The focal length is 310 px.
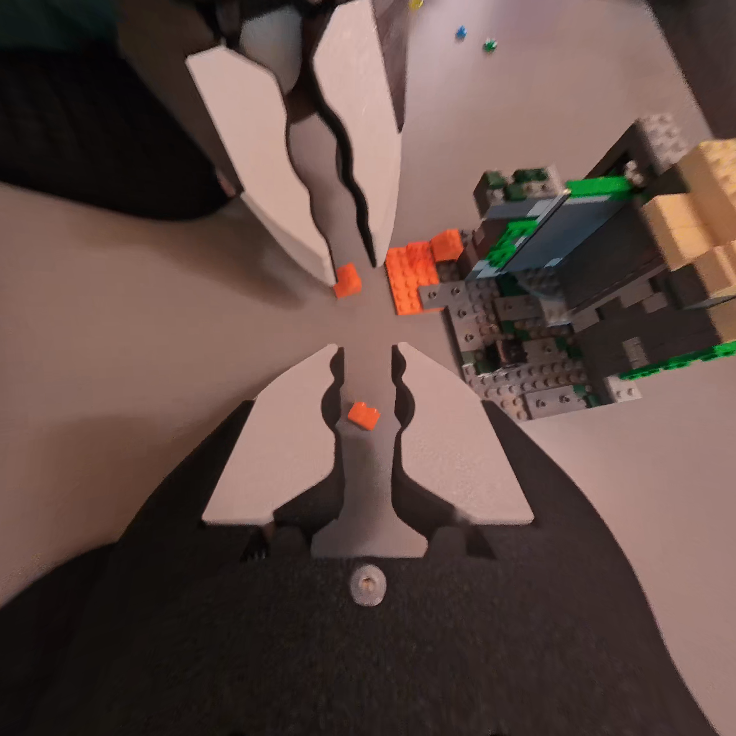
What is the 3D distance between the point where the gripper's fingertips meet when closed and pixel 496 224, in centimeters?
9.8

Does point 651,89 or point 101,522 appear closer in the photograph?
point 101,522

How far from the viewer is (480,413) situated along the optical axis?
3.52 inches

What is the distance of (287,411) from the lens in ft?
0.30

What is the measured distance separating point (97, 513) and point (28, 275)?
0.15 m

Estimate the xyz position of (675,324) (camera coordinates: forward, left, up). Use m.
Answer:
(0.146, -0.145, 0.021)

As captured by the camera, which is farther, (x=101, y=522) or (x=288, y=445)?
(x=101, y=522)

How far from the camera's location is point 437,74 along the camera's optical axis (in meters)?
0.26

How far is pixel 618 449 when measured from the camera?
0.627 ft

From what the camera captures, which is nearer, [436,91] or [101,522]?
[101,522]

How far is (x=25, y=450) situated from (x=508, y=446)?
229 mm

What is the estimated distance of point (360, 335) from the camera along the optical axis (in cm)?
19.5

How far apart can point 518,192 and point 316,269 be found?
0.326ft

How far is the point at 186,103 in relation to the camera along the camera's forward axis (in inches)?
4.30

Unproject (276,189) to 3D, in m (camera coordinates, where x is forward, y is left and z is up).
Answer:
(0.128, 0.038, 0.074)

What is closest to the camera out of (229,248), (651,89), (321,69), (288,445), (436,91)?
(288,445)

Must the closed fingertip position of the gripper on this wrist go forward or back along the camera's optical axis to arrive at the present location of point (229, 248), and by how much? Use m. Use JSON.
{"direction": "forward", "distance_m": 0.057}

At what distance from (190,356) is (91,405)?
2.19 inches

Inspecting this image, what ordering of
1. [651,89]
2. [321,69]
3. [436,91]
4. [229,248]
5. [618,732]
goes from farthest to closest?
[651,89] → [436,91] → [229,248] → [321,69] → [618,732]

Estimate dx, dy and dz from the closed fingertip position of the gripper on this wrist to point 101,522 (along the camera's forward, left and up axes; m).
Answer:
(0.010, 0.134, -0.086)

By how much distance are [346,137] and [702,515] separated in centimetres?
28.4

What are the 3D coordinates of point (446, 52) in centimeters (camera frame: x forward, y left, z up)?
(27.0, -6.9, 27.5)

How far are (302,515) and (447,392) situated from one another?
0.183ft

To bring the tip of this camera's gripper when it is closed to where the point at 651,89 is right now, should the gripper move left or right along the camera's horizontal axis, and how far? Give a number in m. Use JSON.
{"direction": "right", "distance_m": 0.260}

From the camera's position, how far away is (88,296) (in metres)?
0.18

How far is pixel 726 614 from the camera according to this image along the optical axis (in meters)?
0.17

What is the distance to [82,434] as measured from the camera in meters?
0.16
